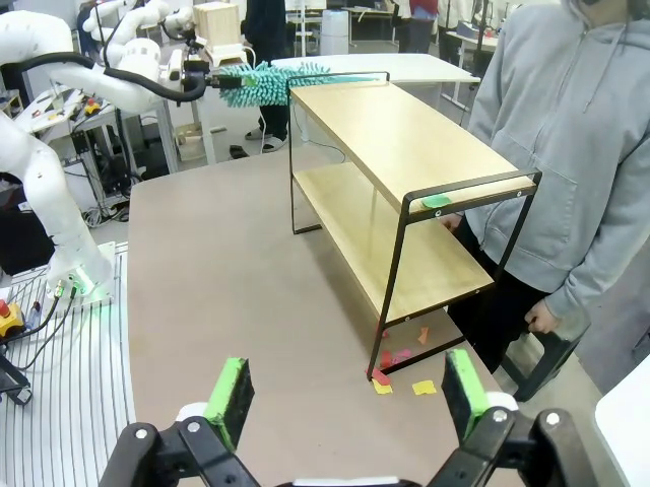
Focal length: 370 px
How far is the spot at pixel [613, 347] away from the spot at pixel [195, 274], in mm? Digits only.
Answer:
2052
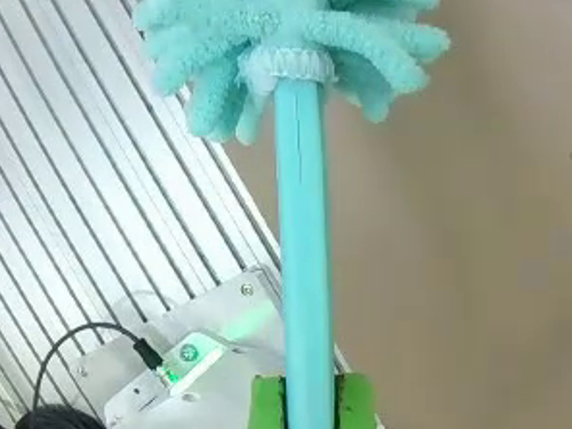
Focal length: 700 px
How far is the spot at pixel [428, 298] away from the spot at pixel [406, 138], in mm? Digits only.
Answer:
96
